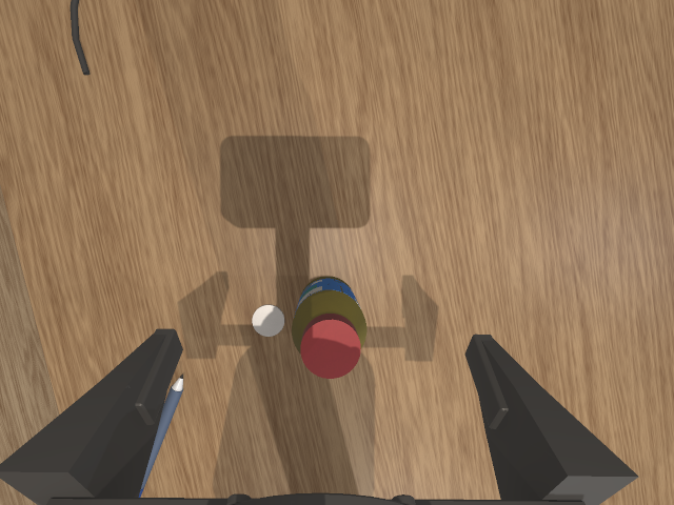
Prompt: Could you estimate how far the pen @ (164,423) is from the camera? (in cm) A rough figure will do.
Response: 28

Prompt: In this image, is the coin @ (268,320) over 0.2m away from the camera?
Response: Yes.

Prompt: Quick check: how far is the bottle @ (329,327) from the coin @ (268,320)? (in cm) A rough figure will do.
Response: 12

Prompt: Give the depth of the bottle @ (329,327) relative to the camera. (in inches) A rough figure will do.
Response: 7

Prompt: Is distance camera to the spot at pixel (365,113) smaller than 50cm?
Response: Yes.

